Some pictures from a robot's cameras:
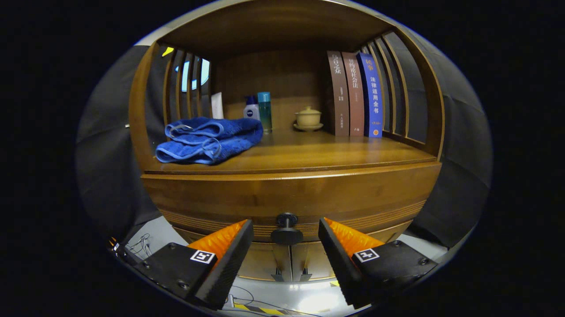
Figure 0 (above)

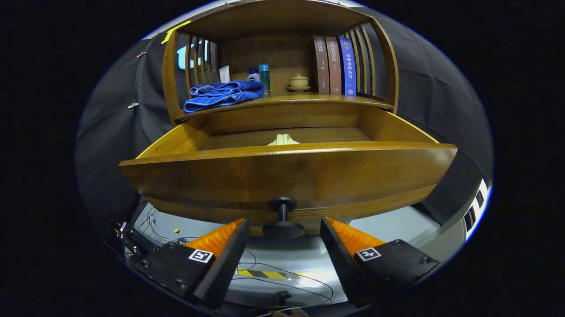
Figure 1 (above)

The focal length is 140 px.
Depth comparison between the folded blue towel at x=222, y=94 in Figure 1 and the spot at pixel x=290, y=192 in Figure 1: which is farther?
The folded blue towel at x=222, y=94 in Figure 1
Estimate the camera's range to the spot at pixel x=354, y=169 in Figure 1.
~116mm
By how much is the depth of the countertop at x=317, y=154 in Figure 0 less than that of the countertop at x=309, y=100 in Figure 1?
51mm
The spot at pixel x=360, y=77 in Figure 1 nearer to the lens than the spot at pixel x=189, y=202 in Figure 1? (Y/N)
N
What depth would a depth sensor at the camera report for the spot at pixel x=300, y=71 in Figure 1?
~476mm
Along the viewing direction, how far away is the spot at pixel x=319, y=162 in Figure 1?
~112mm
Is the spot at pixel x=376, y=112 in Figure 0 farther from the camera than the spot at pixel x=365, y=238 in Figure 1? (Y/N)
Y
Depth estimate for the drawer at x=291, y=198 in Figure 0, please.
~155mm
